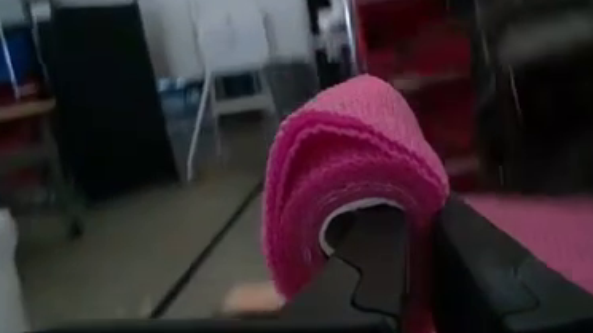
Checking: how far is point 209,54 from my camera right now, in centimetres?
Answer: The photo places point 209,54 at a depth of 483 cm.
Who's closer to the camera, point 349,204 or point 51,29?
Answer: Between point 51,29 and point 349,204, the nearer to the camera turns out to be point 349,204.
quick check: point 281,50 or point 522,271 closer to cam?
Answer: Looking at point 281,50 and point 522,271, the camera sits closer to point 522,271.
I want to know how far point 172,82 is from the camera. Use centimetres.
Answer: From where the picture was taken, point 172,82 is about 495 cm away.
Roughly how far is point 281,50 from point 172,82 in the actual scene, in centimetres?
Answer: The straight-line distance between point 281,50 and point 172,82 is 105 cm.
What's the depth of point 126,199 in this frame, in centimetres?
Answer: In camera coordinates, point 126,199 has a depth of 468 cm.
